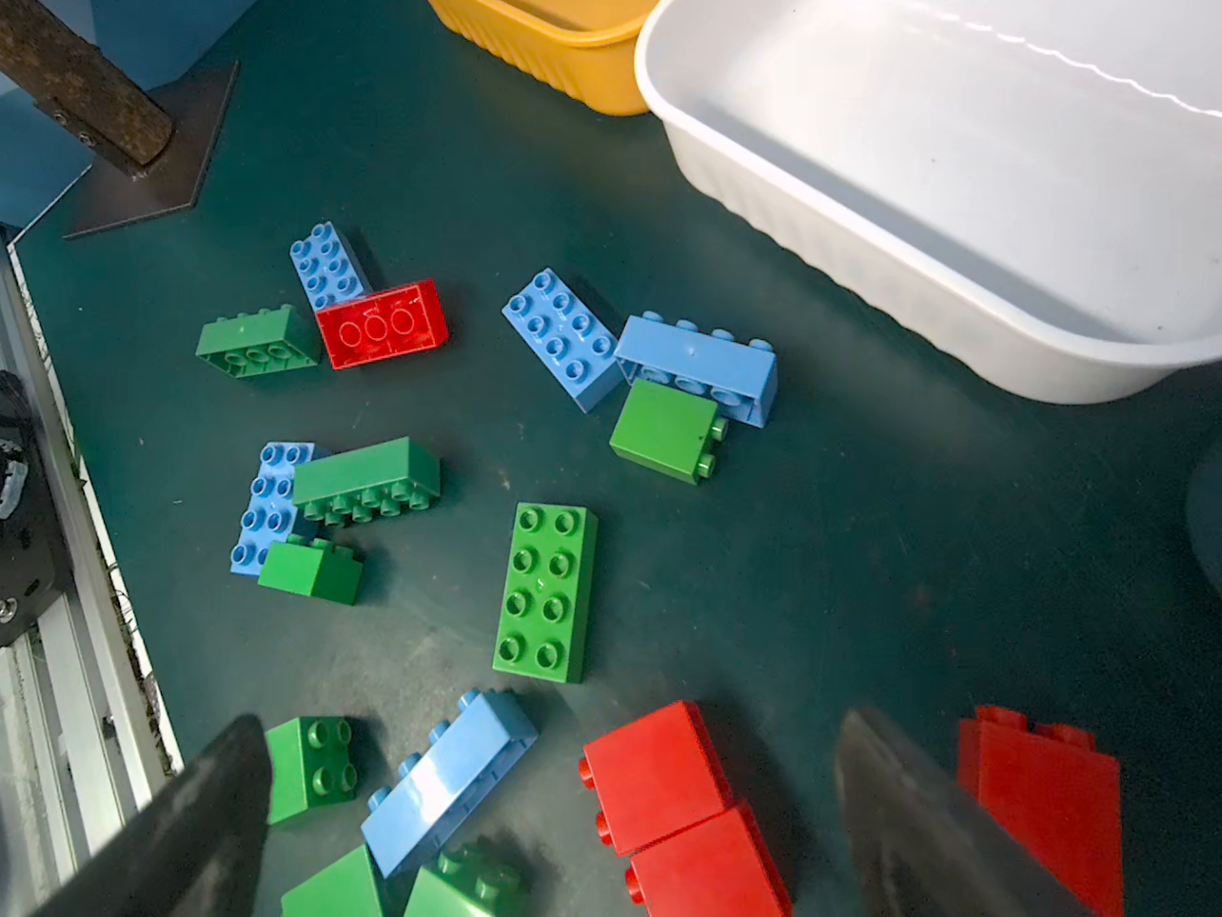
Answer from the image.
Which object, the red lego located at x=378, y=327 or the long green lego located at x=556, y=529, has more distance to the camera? red lego
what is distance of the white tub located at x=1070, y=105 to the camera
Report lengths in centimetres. 27.8
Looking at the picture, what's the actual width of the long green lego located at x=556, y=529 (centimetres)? 3.5
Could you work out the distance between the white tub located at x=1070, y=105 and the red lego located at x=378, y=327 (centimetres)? 33.8
